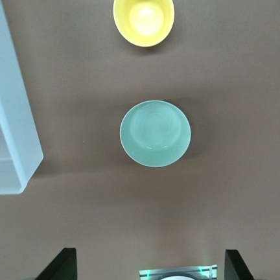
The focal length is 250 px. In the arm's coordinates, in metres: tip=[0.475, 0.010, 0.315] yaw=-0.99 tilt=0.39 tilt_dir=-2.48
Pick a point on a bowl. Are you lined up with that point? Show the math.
Bowl: pixel (155, 134)
Spot straight below the gripper: (155, 110)
Gap right in the picture ≈ -0.002 m
Gap up in the picture ≈ -0.047 m
Picture right, in the arm's axes = (cos(yaw), sin(yaw)) = (cos(-0.99), sin(-0.99)) = (0.549, -0.836)
Picture up, in the arm's axes = (-sin(yaw), cos(yaw)) = (0.836, 0.549)
Move = gap right · picture right + gap up · picture up = -0.002 · (0.549, -0.836) + (-0.047) · (0.836, 0.549) = (-0.040, -0.024) m
Goal = tip + move = (0.475, 0.010) + (-0.040, -0.024) = (0.435, -0.014) m
Distance to move = √((-0.040)² + (-0.024)²) = 0.047 m
Lined up (within 0.02 m)? 0.047 ≥ 0.02, so no
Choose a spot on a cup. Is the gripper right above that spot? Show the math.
Cup: pixel (144, 20)
Spot straight below the gripper: (155, 110)
Gap right in the picture ≈ -0.012 m
Gap up in the picture ≈ 0.144 m
Picture right, in the arm's axes = (cos(yaw), sin(yaw)) = (cos(-0.99), sin(-0.99)) = (0.549, -0.836)
Picture up, in the arm's axes = (-sin(yaw), cos(yaw)) = (0.836, 0.549)
Move = gap right · picture right + gap up · picture up = -0.012 · (0.549, -0.836) + 0.144 · (0.836, 0.549) = (0.114, 0.089) m
Goal = tip + move = (0.475, 0.010) + (0.114, 0.089) = (0.589, 0.099) m
Distance to move = √(0.114² + 0.089²) = 0.145 m
Lined up (within 0.02 m)? 0.145 ≥ 0.02, so no
